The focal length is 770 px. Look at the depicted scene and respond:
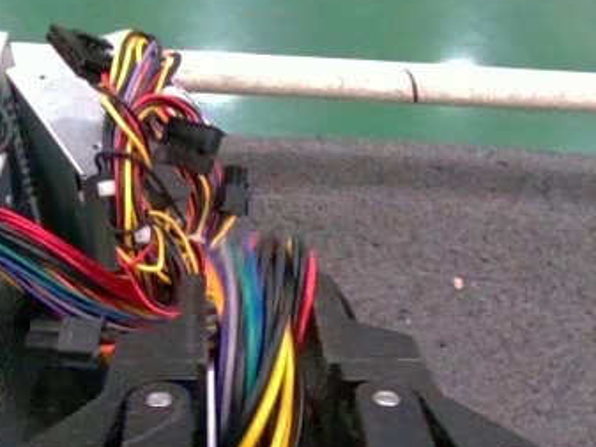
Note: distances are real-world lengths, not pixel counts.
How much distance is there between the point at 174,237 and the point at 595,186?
0.36 metres

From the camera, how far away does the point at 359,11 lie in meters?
0.68

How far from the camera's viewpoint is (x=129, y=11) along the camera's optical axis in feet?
2.05

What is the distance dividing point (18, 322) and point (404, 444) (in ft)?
0.86

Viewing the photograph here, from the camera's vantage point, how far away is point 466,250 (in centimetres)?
47.2

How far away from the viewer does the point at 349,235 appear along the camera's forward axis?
46.3 centimetres

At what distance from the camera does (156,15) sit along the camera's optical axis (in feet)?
2.05

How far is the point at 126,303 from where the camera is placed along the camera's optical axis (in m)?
0.28

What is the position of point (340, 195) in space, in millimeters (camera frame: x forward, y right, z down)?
(490, 24, -17)

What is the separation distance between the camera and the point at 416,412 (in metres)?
0.11

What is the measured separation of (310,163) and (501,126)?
0.15m

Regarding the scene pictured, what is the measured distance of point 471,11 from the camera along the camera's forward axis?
713 mm

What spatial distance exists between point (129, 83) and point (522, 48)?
0.47m

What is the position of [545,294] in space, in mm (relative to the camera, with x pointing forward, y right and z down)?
(453, 138, 41)

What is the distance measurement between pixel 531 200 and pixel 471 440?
1.421 ft

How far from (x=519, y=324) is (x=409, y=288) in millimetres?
61

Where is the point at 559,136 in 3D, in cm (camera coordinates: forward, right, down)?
(58.0, 18.3, -6.0)

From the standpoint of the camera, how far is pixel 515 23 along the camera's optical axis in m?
0.71
